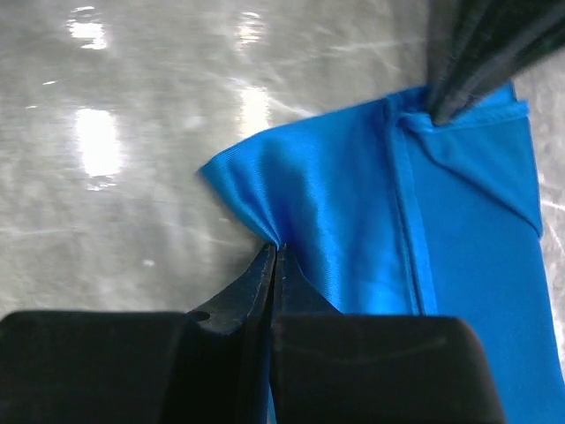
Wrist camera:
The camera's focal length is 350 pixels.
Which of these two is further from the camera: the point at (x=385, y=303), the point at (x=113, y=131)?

the point at (x=385, y=303)

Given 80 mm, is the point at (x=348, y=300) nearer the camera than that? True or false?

false

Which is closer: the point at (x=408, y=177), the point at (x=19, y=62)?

the point at (x=19, y=62)

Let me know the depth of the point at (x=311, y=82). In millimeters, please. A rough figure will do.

around 155 mm

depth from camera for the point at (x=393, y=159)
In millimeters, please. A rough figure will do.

around 163 mm

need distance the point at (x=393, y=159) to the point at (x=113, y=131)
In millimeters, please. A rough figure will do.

around 121 mm

